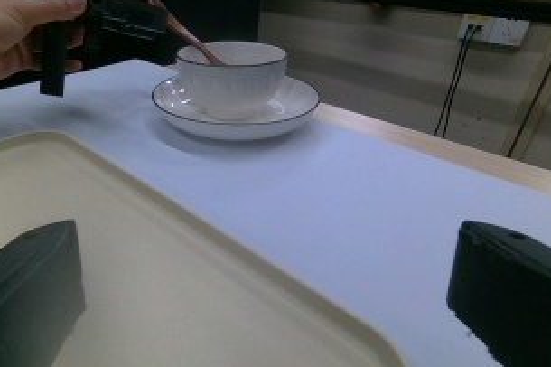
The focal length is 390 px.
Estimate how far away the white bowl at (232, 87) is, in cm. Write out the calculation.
True size ~ 9.9 cm
Opposite edges: (181, 81), (280, 81)
Apparent size = 280 - 181 = 99 px
Depth = focal length * true size / apparent size = 390 * 9.9 / 99 = 39.0 cm
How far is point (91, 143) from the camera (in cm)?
39.1
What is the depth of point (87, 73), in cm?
59.3
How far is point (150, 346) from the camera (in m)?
0.197
